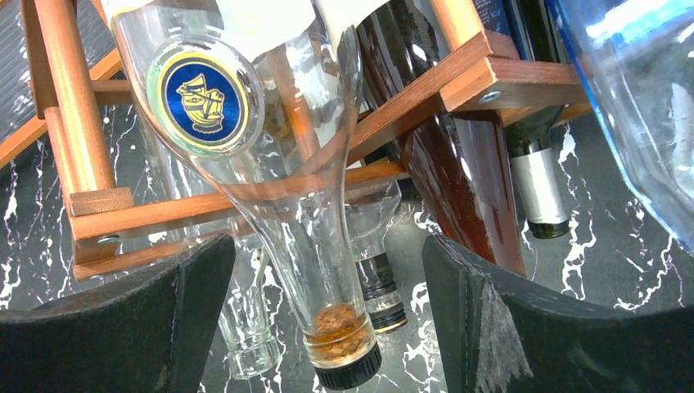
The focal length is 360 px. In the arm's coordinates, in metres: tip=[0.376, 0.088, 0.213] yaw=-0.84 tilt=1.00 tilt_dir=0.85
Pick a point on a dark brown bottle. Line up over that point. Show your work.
Dark brown bottle: at (467, 188)
Spot straight below the gripper: (328, 242)
Offset right in the picture ≈ 0.064 m
Offset up in the picture ≈ 0.027 m
Picture right, in the arm's axes = (cos(yaw), sin(yaw)) = (cos(-0.84), sin(-0.84)) = (0.667, -0.745)
Picture up, in the arm's axes = (-sin(yaw), cos(yaw)) = (0.745, 0.667)
Move = offset right × picture right + offset up × picture up = 0.064 × (0.667, -0.745) + 0.027 × (0.745, 0.667) = (0.063, -0.030) m
Target = tip + move = (0.376, 0.088) + (0.063, -0.030) = (0.439, 0.058) m
Length of the move = √(0.063² + (-0.030)²) = 0.070 m
Lined up already (within 0.02 m)? 0.070 ≥ 0.02, so no
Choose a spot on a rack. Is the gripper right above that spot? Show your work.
Rack: at (77, 123)
Spot straight below the gripper: (328, 242)
Offset right in the picture ≈ -0.096 m
Offset up in the picture ≈ 0.047 m
Picture right, in the arm's axes = (cos(yaw), sin(yaw)) = (cos(-0.84), sin(-0.84)) = (0.667, -0.745)
Picture up, in the arm's axes = (-sin(yaw), cos(yaw)) = (0.745, 0.667)
Move = offset right × picture right + offset up × picture up = -0.096 × (0.667, -0.745) + 0.047 × (0.745, 0.667) = (-0.029, 0.103) m
Target = tip + move = (0.376, 0.088) + (-0.029, 0.103) = (0.347, 0.191) m
Length of the move = √((-0.029)² + 0.103²) = 0.107 m
Lined up (within 0.02 m)? 0.107 ≥ 0.02, so no
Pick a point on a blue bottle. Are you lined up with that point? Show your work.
Blue bottle: at (639, 98)
Spot straight below the gripper: (328, 242)
Offset right in the picture ≈ 0.111 m
Offset up in the picture ≈ 0.046 m
Picture right, in the arm's axes = (cos(yaw), sin(yaw)) = (cos(-0.84), sin(-0.84)) = (0.667, -0.745)
Picture up, in the arm's axes = (-sin(yaw), cos(yaw)) = (0.745, 0.667)
Move = offset right × picture right + offset up × picture up = 0.111 × (0.667, -0.745) + 0.046 × (0.745, 0.667) = (0.108, -0.052) m
Target = tip + move = (0.376, 0.088) + (0.108, -0.052) = (0.484, 0.036) m
Length of the move = √(0.108² + (-0.052)²) = 0.120 m
Lined up (within 0.02 m)? 0.120 ≥ 0.02, so no
